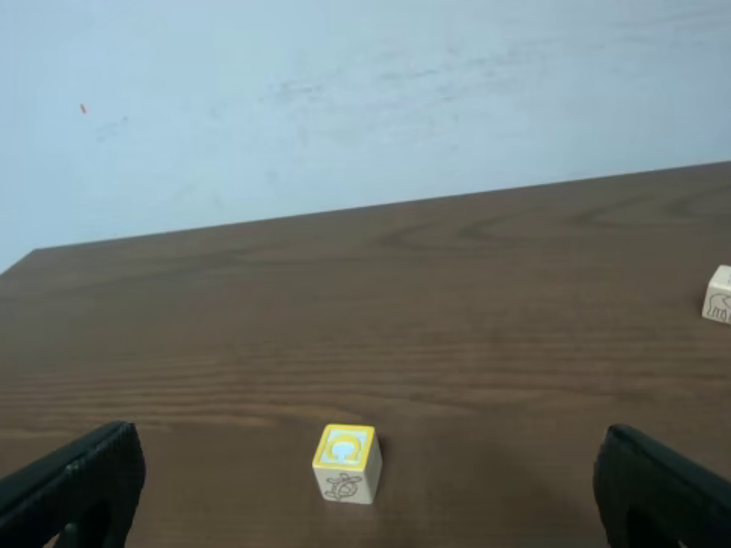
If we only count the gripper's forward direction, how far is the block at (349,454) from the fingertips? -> 12.6 centimeters
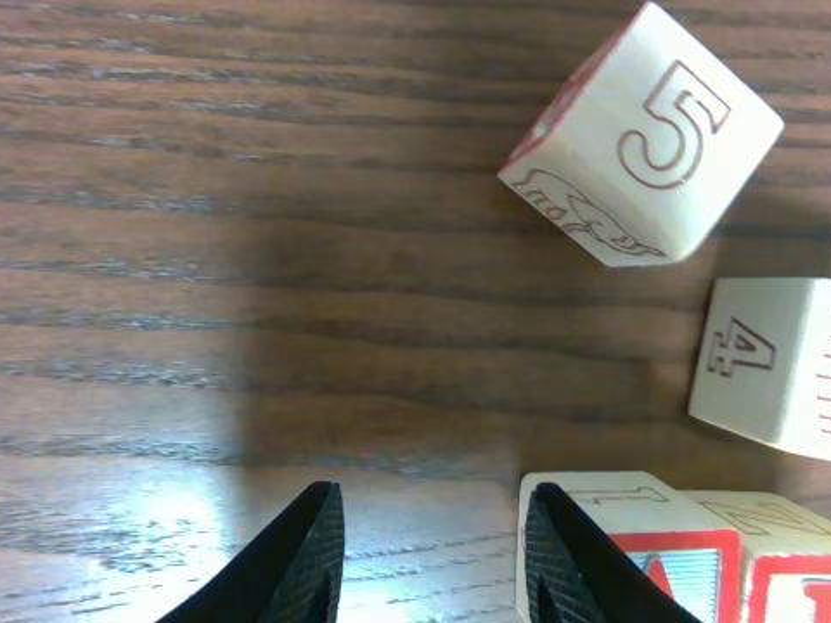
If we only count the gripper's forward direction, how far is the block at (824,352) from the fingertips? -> 1.0 centimeters
